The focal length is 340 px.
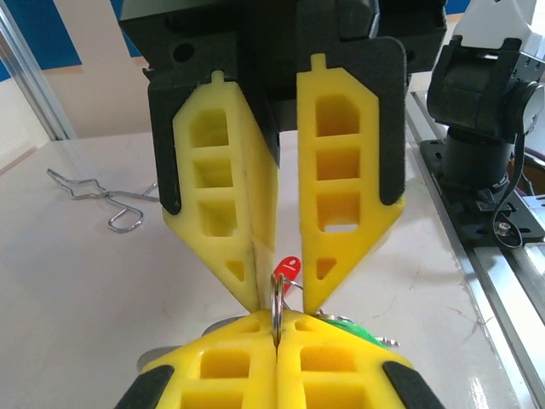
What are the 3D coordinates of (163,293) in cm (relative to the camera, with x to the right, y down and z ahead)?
(-10.5, 8.5, 31.9)

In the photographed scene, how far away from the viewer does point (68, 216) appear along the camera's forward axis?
452 millimetres

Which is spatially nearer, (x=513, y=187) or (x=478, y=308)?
(x=478, y=308)

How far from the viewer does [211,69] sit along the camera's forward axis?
8.8 centimetres

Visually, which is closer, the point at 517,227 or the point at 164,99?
the point at 164,99

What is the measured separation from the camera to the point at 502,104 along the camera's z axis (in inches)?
10.91

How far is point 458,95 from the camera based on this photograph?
0.297 meters

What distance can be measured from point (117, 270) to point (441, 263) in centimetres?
32.2

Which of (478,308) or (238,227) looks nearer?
(238,227)

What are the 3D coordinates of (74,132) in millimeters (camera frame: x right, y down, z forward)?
(-463, -167, 775)

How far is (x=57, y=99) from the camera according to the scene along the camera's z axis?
732 millimetres

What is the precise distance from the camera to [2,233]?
0.445 metres

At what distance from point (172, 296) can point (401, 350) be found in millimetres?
202

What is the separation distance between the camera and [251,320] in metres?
0.084

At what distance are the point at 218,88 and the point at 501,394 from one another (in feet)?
0.822

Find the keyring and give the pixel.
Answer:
[278, 291]

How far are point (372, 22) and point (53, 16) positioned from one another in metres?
0.776

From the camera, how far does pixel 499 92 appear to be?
0.893 feet
